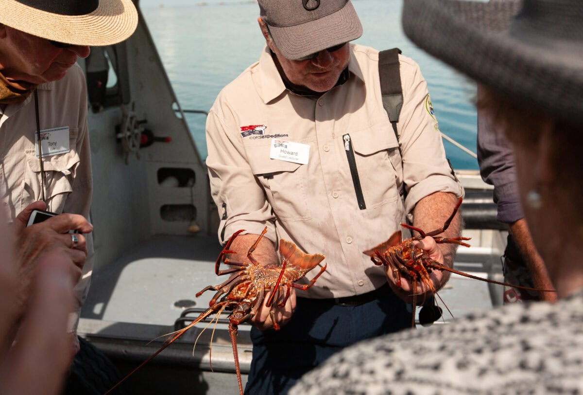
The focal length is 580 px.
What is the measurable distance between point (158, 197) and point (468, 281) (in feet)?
10.2

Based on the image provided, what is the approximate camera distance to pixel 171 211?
19.7 feet

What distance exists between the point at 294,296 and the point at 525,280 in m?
1.17

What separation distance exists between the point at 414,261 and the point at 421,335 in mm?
1450

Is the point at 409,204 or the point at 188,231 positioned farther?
the point at 188,231

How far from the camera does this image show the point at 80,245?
7.47 ft

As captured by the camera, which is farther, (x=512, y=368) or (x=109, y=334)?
(x=109, y=334)

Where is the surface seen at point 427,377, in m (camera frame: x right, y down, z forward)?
(0.19, 0.25, 0.81)

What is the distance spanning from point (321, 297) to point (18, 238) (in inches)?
47.7

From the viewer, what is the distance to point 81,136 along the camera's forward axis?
282cm

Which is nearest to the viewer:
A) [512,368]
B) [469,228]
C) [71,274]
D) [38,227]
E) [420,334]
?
[512,368]

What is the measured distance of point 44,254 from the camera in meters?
2.02

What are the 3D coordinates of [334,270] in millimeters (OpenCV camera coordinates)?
(179, 308, 2453)

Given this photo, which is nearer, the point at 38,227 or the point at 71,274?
the point at 71,274

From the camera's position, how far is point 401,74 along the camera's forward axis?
100 inches

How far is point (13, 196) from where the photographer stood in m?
2.52

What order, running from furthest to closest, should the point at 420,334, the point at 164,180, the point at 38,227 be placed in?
the point at 164,180, the point at 38,227, the point at 420,334

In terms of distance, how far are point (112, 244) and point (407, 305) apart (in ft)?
11.3

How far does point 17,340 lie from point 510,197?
2039mm

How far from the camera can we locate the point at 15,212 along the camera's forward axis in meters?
2.51

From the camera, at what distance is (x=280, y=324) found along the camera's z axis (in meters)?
2.33

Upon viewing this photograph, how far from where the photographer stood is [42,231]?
6.99 ft

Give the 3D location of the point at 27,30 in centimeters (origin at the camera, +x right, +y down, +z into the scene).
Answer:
(-98, -62, 216)
